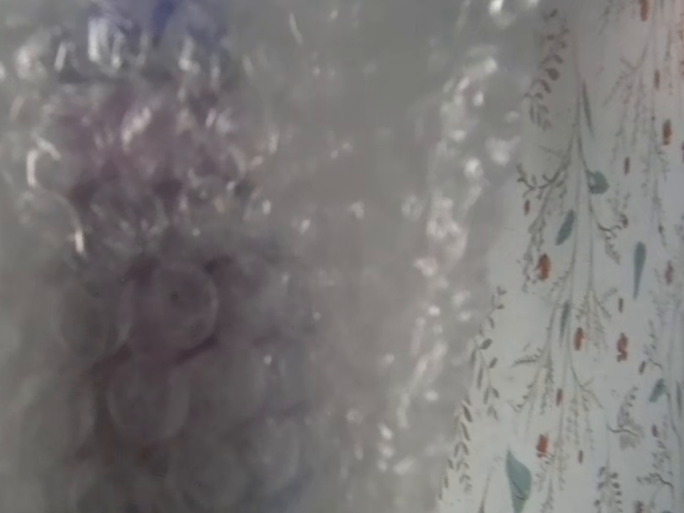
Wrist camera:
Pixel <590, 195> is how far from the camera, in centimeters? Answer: Estimated at 31.5 cm.
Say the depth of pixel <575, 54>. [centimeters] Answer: It's about 29.6 cm away.
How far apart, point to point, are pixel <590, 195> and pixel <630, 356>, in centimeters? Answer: ~10.6 cm
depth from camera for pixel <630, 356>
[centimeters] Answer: Its depth is about 36.9 cm.
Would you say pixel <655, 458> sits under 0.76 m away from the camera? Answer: yep
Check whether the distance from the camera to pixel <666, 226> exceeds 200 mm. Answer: yep
